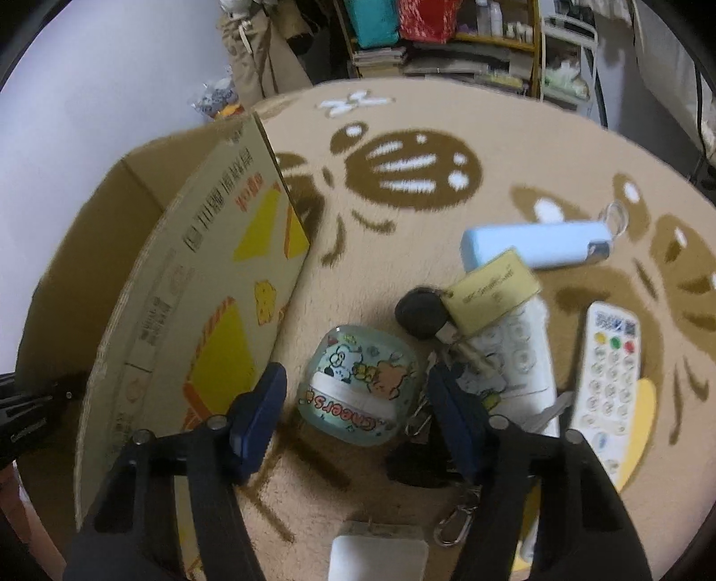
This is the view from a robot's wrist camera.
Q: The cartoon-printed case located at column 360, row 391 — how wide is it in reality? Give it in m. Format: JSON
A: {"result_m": 0.054}
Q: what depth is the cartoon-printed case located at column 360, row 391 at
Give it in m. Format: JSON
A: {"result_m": 0.116}
